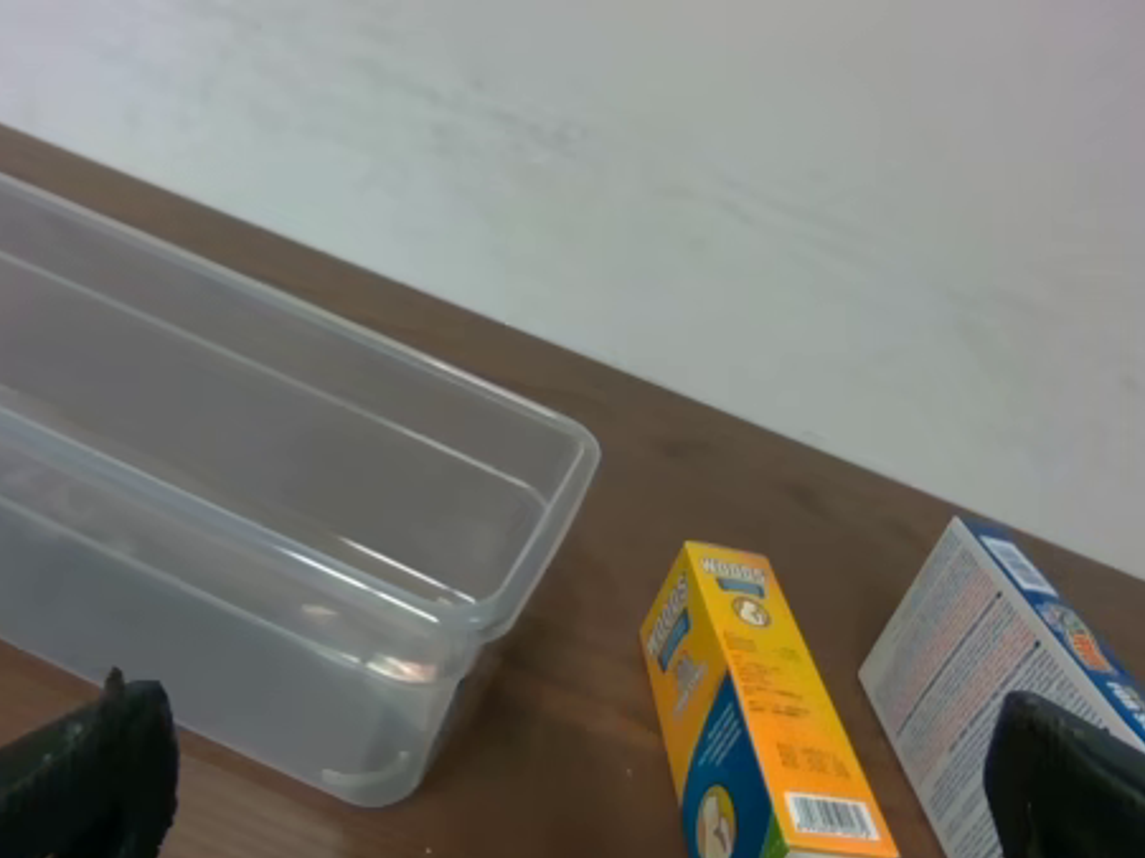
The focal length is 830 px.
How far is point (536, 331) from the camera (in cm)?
61.7
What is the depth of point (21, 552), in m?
0.246
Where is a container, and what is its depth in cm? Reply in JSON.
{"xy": [148, 382], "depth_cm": 35.1}
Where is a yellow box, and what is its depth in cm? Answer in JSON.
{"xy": [793, 849], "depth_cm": 23.6}
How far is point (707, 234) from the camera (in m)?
0.558
